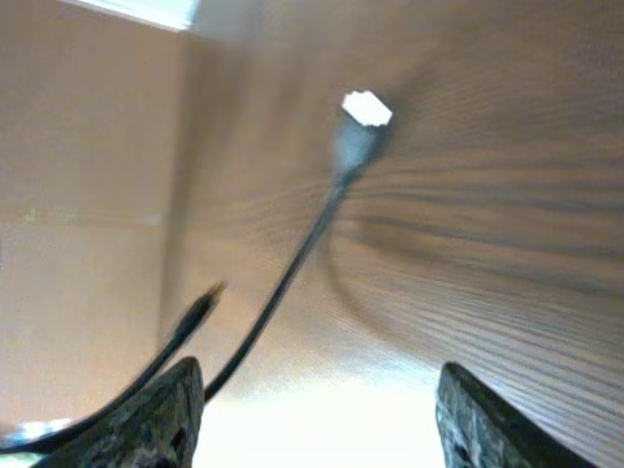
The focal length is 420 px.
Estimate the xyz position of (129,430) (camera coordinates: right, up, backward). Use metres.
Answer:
(-0.027, -0.029, -0.063)

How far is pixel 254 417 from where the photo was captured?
31.4cm

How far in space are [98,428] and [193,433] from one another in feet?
0.097

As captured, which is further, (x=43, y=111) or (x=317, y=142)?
(x=43, y=111)

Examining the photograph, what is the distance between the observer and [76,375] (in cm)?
80.7

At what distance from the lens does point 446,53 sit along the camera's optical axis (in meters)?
0.154

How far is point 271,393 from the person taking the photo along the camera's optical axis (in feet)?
0.944

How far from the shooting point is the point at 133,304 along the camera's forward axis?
0.846 m

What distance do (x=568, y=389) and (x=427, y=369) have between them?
0.175 ft

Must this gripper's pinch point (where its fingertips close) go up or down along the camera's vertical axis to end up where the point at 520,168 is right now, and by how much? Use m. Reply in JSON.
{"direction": "up", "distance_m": 0.054}

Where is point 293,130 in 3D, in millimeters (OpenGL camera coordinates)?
(-13, 70, -287)

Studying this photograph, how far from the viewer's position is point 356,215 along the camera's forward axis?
0.204 m

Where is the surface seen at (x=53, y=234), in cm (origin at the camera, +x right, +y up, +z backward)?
(-47.2, -0.1, -77.9)

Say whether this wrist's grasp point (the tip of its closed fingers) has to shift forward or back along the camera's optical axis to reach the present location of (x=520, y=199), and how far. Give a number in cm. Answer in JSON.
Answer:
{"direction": "forward", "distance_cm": 2.6}

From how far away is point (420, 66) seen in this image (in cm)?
16.7

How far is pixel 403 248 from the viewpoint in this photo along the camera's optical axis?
0.169 meters

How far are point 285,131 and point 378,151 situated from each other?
0.125m

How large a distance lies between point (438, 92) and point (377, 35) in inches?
2.41

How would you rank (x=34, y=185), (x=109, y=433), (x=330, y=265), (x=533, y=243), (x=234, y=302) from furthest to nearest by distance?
(x=34, y=185) > (x=234, y=302) > (x=330, y=265) > (x=533, y=243) > (x=109, y=433)

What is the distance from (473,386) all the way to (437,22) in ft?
0.455

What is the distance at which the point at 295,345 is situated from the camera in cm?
25.6

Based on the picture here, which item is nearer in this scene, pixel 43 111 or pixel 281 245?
pixel 281 245

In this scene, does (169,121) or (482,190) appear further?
(169,121)

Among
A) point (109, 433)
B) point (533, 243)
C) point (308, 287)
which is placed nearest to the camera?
point (109, 433)

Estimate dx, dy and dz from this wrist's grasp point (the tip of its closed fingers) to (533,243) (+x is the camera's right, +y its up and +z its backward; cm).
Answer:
(6.0, 3.2, -2.1)

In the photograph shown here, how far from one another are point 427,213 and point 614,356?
0.252 feet

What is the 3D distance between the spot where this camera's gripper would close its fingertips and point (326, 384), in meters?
0.130
